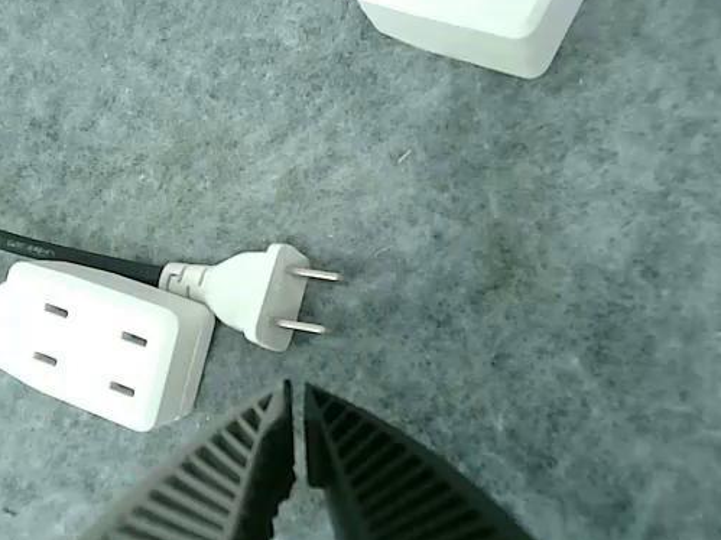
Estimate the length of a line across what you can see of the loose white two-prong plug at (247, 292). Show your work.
Actual size ≈ 2.2 cm
Opposite edges: (228, 325), (276, 244)
Size in pixels = √((276 - 228)² + (325 - 244)²) = 94 px
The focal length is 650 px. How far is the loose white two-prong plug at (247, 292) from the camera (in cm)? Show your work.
Distance from the camera = focal length × actual size / size in pixels = 650 × 2.2 / 94 = 15.2 cm
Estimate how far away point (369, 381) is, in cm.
15.2
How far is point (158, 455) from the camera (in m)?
0.165
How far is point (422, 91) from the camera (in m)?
0.161
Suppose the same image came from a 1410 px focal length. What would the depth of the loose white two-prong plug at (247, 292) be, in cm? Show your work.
Distance from the camera = focal length × actual size / size in pixels = 1410 × 2.2 / 94 = 33.0 cm
